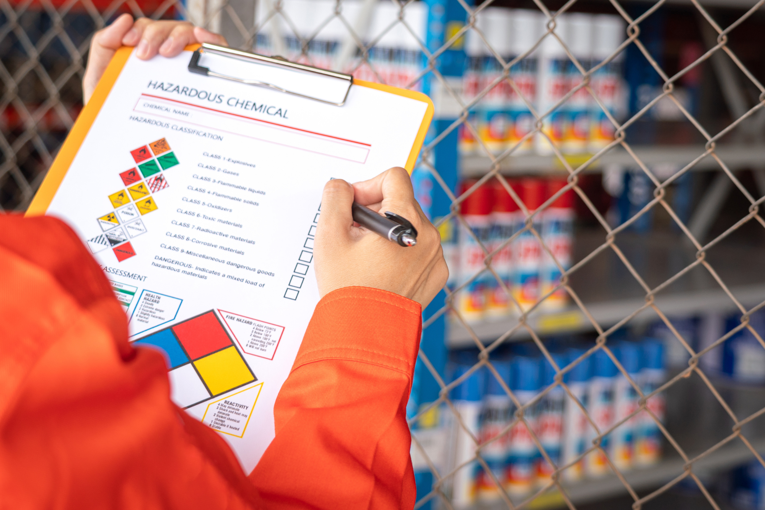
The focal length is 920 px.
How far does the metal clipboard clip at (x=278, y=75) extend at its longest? around 10.6cm
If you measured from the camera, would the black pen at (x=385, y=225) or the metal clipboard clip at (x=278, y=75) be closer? the black pen
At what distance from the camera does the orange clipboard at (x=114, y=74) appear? around 62.5cm
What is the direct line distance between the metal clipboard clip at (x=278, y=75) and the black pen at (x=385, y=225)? around 15.6cm
